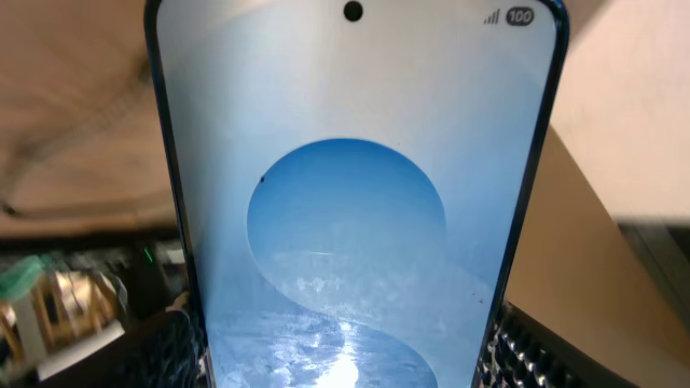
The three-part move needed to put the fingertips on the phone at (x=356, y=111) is 0.3 cm right, 5.7 cm up and 0.3 cm back.
